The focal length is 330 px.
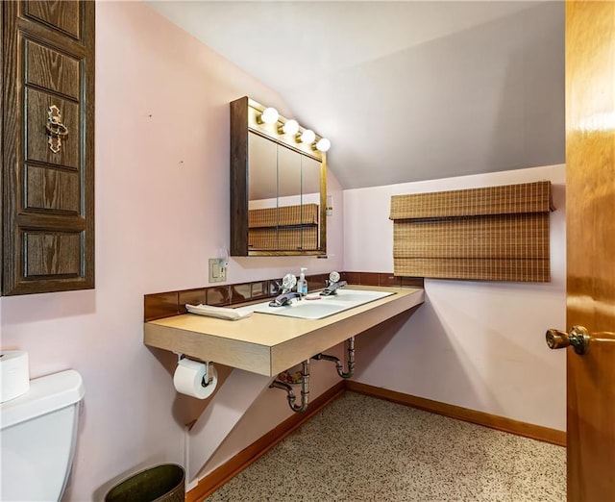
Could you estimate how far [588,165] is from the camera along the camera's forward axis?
0.78 meters

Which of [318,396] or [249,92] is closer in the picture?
[249,92]

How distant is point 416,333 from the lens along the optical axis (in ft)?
8.00

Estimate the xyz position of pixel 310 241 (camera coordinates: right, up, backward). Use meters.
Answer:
(0.02, 0.06, -2.22)

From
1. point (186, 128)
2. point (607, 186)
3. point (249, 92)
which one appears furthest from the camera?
point (249, 92)

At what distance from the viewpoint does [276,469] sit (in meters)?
1.77

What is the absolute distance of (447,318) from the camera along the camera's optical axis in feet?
7.61

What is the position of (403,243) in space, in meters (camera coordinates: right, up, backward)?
(0.69, 0.05, -2.42)

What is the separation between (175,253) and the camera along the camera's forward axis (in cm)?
143

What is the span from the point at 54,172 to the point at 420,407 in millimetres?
2515

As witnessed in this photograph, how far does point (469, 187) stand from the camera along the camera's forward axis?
221cm

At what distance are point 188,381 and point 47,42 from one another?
1109 millimetres

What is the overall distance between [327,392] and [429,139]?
192 cm

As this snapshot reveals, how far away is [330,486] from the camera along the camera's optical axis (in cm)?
165

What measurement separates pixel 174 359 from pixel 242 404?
35 centimetres

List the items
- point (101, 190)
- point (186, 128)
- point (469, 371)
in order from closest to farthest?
point (101, 190), point (186, 128), point (469, 371)

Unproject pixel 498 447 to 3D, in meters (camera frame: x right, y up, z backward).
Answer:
(1.13, -1.16, -1.98)

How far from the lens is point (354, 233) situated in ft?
8.77

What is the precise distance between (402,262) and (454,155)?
2.60 feet

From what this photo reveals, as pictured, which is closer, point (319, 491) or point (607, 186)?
point (607, 186)

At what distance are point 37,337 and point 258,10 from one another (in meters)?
1.45

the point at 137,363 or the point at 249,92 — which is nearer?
the point at 137,363

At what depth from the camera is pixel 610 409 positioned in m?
0.68
